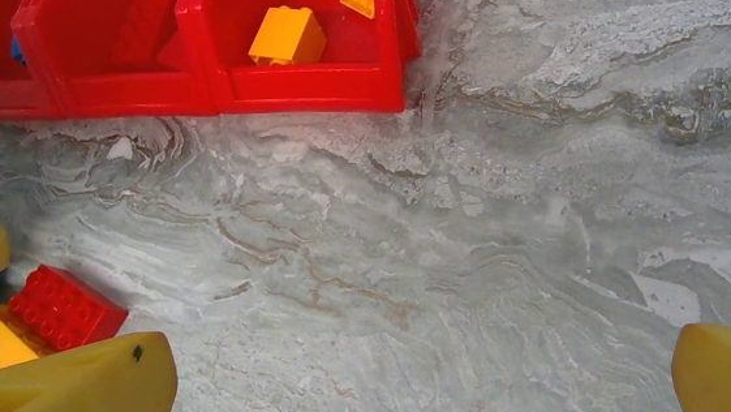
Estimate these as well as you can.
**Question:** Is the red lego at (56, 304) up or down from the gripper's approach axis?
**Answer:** Down.

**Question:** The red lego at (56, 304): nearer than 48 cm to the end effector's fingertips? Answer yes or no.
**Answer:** Yes.

